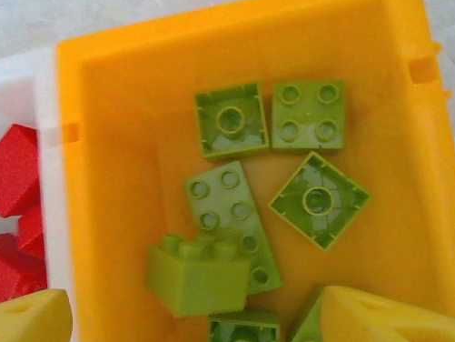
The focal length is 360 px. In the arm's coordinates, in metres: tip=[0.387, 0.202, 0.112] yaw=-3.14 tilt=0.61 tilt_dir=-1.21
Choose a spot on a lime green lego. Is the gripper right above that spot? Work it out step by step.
Lime green lego: at (230, 114)
Spot straight below the gripper: (224, 273)
Error right in the image ≈ 0.001 m
Error up in the image ≈ 0.070 m
Image right, in the arm's axes = (cos(yaw), sin(yaw)) = (cos(-3.14), sin(-3.14)) = (-1.000, -0.002)
Image up, in the arm's axes = (-sin(yaw), cos(yaw)) = (0.002, -1.000)
Move = error right * image right + error up * image up = 0.001 * (-1.000, -0.002) + 0.070 * (0.002, -1.000) = (-0.001, -0.070) m
Goal = tip + move = (0.387, 0.202) + (-0.001, -0.070) = (0.386, 0.132) m
Length of the move = sqrt((-0.001)^2 + (-0.070)^2) = 0.070 m
Lined up (within 0.02 m)? 0.070 >= 0.02, so no
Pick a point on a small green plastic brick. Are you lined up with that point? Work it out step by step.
Small green plastic brick: at (321, 200)
Spot straight below the gripper: (224, 273)
Error right in the image ≈ 0.040 m
Error up in the image ≈ 0.029 m
Image right, in the arm's axes = (cos(yaw), sin(yaw)) = (cos(-3.14), sin(-3.14)) = (-1.000, -0.002)
Image up, in the arm's axes = (-sin(yaw), cos(yaw)) = (0.002, -1.000)
Move = error right * image right + error up * image up = 0.040 * (-1.000, -0.002) + 0.029 * (0.002, -1.000) = (-0.040, -0.029) m
Goal = tip + move = (0.387, 0.202) + (-0.040, -0.029) = (0.347, 0.173) m
Length of the move = sqrt((-0.040)^2 + (-0.029)^2) = 0.049 m
Lined up (within 0.02 m)? 0.049 >= 0.02, so no
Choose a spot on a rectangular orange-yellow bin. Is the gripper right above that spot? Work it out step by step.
Rectangular orange-yellow bin: at (354, 27)
Spot straight below the gripper: (224, 273)
Error right in the image ≈ 0.047 m
Error up in the image ≈ 0.082 m
Image right, in the arm's axes = (cos(yaw), sin(yaw)) = (cos(-3.14), sin(-3.14)) = (-1.000, -0.002)
Image up, in the arm's axes = (-sin(yaw), cos(yaw)) = (0.002, -1.000)
Move = error right * image right + error up * image up = 0.047 * (-1.000, -0.002) + 0.082 * (0.002, -1.000) = (-0.047, -0.082) m
Goal = tip + move = (0.387, 0.202) + (-0.047, -0.082) = (0.340, 0.120) m
Length of the move = sqrt((-0.047)^2 + (-0.082)^2) = 0.095 m
Lined up (within 0.02 m)? 0.095 >= 0.02, so no
